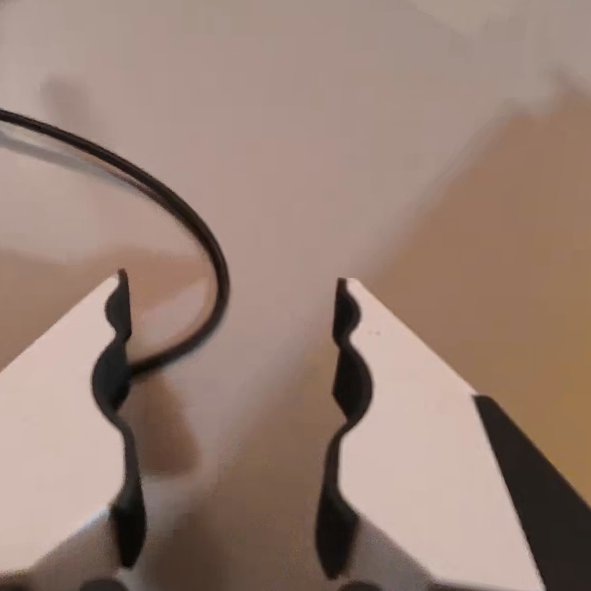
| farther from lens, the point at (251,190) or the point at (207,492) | the point at (251,190) |
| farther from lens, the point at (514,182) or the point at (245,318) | the point at (514,182) |
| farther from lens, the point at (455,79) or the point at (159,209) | the point at (455,79) |
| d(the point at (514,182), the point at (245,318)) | 14 cm |
